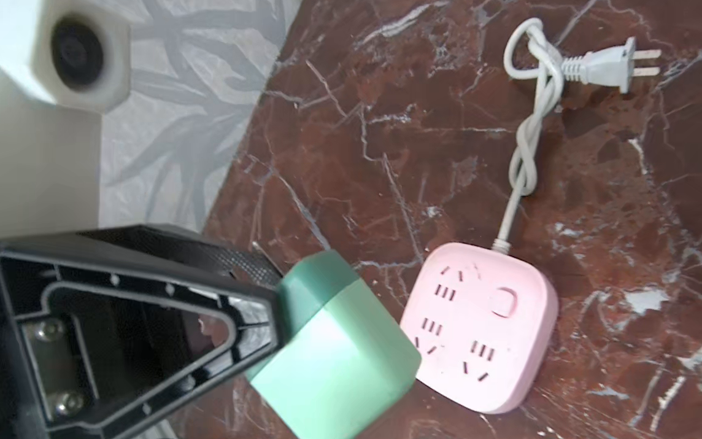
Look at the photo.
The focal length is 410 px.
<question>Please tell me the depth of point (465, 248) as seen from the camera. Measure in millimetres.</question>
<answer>295</answer>
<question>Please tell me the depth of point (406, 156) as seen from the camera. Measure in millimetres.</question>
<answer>409</answer>
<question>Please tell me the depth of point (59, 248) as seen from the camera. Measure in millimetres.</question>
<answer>122</answer>
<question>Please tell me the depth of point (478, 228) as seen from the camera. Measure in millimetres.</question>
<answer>328</answer>
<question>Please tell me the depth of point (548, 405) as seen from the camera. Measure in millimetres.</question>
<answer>247</answer>
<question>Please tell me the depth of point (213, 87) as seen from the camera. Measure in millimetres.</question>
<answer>685</answer>
